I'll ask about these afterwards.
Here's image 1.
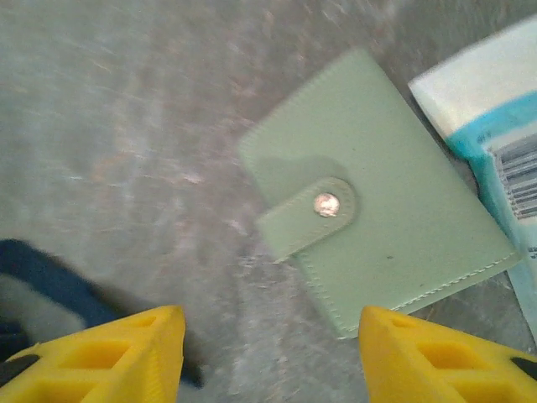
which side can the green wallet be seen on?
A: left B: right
B
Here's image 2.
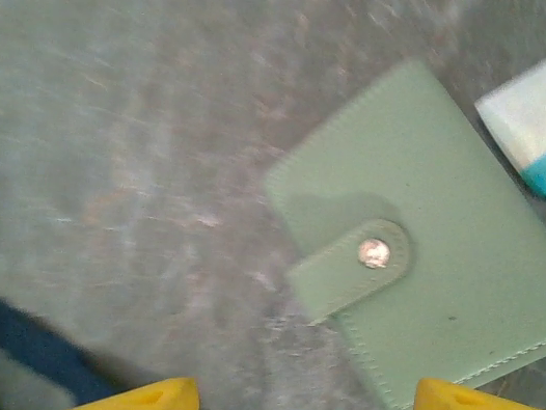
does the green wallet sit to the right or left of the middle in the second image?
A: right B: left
A
